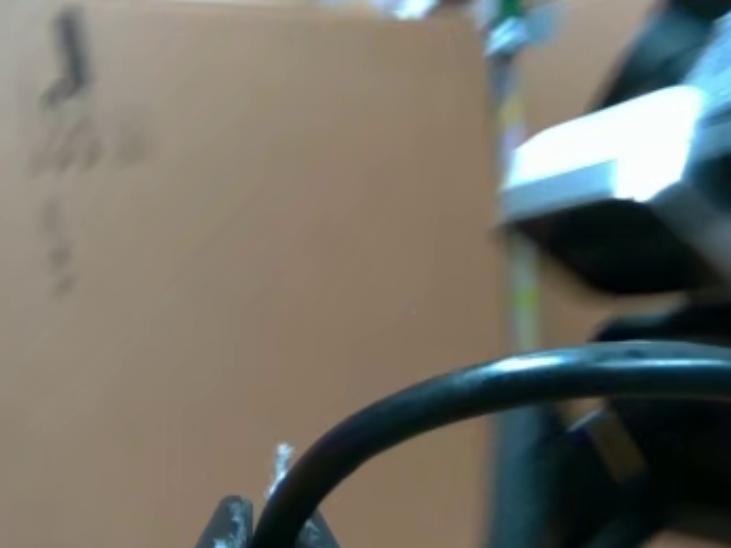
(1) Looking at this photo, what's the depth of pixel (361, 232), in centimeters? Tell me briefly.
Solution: 78.4 cm, roughly.
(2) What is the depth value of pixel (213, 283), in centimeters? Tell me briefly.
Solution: 64.0 cm, roughly.
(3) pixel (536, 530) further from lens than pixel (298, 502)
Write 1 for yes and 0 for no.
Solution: 1
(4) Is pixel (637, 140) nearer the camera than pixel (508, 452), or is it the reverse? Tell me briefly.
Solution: Pixel (637, 140), by the look of it.
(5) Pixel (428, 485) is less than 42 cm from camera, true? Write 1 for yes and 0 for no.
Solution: 0
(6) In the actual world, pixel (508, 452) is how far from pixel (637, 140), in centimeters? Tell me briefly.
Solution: About 9.3 cm, straight-line.
